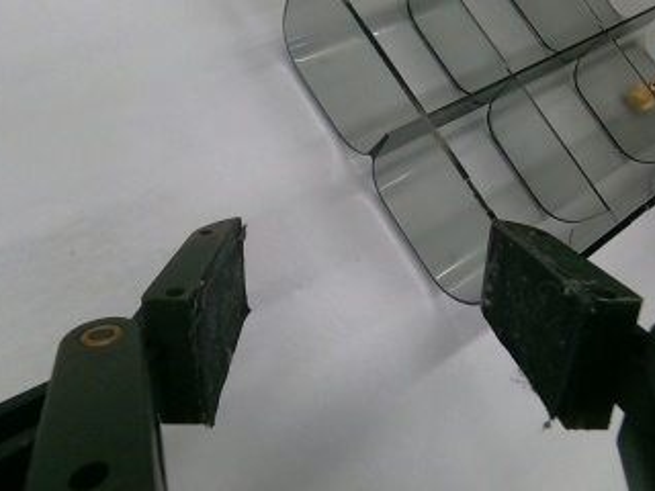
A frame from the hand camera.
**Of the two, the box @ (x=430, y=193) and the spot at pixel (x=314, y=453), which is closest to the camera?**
The spot at pixel (x=314, y=453).

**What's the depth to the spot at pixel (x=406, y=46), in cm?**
18.3 cm.

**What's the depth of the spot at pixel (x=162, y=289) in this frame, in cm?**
7.2 cm.

